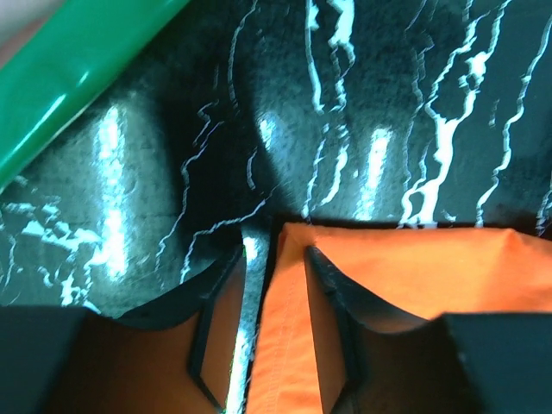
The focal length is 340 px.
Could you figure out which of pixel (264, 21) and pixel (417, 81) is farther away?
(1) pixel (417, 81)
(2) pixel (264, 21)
1
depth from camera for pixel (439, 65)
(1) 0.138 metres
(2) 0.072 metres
1
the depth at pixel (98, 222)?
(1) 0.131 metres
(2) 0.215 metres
1
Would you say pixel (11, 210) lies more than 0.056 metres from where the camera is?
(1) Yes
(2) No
1
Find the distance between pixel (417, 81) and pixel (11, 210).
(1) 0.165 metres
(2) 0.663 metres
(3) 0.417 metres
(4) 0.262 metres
1
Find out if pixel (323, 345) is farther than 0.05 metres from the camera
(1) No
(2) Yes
2
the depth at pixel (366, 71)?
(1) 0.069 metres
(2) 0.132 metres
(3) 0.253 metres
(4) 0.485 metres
2
